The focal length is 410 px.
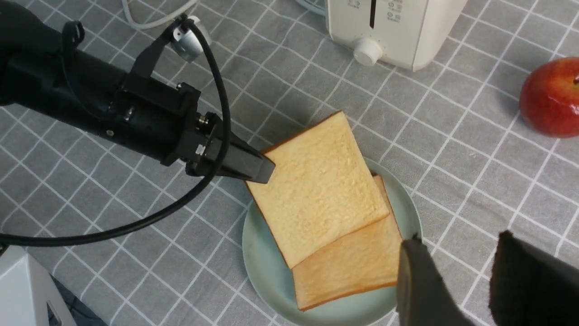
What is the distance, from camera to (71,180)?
0.516 metres

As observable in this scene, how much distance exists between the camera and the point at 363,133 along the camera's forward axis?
482mm

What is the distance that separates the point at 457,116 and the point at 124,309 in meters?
0.431

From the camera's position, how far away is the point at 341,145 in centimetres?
41.4

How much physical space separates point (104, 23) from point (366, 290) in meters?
0.516

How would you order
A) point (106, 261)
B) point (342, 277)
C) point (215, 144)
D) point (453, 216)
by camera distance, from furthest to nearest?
point (106, 261) → point (453, 216) → point (342, 277) → point (215, 144)

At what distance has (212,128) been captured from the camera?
1.122 ft

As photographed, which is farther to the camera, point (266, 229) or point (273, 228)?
point (266, 229)

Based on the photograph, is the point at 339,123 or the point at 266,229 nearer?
the point at 339,123

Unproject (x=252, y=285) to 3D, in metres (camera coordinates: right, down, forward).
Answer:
(-0.048, 0.121, 0.432)

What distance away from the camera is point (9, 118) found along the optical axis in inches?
22.18

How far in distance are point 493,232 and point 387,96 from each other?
0.191 m

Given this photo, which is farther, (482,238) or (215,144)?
(482,238)

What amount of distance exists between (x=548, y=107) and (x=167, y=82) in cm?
44.5

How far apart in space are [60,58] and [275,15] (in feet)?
1.047

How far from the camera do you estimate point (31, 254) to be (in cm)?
48.9

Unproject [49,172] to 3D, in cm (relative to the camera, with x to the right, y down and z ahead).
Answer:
(-31.6, 0.2, 52.5)

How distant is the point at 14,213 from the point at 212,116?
1.120 ft

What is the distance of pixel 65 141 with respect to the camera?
537mm

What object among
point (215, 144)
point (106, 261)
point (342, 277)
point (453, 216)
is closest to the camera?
point (215, 144)

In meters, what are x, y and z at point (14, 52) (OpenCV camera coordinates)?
(-0.199, -0.083, 0.287)

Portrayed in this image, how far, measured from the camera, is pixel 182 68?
0.551m

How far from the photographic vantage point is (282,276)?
43.6 cm
